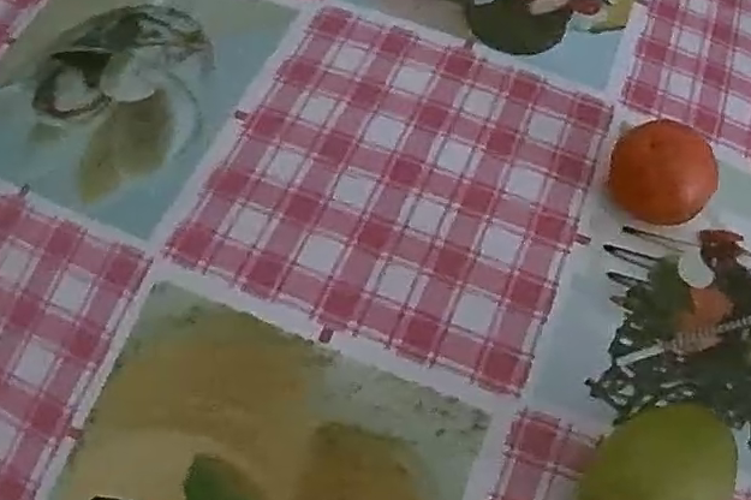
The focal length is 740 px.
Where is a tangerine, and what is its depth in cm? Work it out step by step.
Pixel: (663, 171)
Edges: (611, 155), (715, 190)
Size in pixels = √((715 - 611)² + (190 - 155)²) = 110 px
Physical size ≈ 3.6 cm
Distance = focal length × physical size / size in pixels = 740 × 3.6 / 110 = 24.2 cm
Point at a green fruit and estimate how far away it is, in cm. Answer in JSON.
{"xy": [657, 484], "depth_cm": 17.9}
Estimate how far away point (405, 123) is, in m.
0.257
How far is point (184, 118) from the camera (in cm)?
24.9
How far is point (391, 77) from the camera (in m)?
0.265
